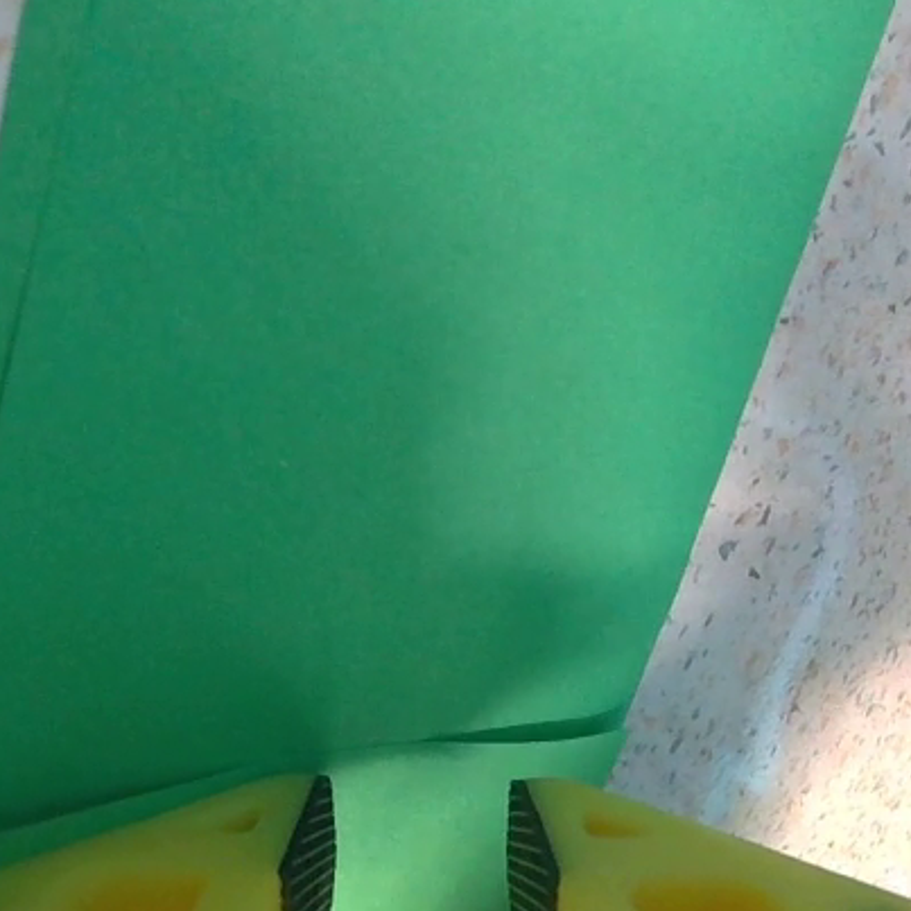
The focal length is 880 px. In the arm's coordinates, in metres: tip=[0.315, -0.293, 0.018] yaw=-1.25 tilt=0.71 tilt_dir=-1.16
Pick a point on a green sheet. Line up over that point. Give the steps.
Green sheet: at (387, 263)
Where the gripper would land: (380, 781)
Error right in the picture ≈ 0.002 m
Error up in the picture ≈ 0.056 m
Picture right, in the arm's axes = (cos(yaw), sin(yaw)) = (cos(-1.25), sin(-1.25)) = (0.315, -0.949)
Picture up, in the arm's axes = (-sin(yaw), cos(yaw)) = (0.949, 0.315)
Move = error right × picture right + error up × picture up = 0.002 × (0.315, -0.949) + 0.056 × (0.949, 0.315) = (0.054, 0.016) m
Goal = tip + move = (0.315, -0.293) + (0.054, 0.016) = (0.369, -0.277) m
Distance to move = √(0.054² + 0.016²) = 0.056 m
Lined up already (within 0.02 m)? 0.056 ≥ 0.02, so no
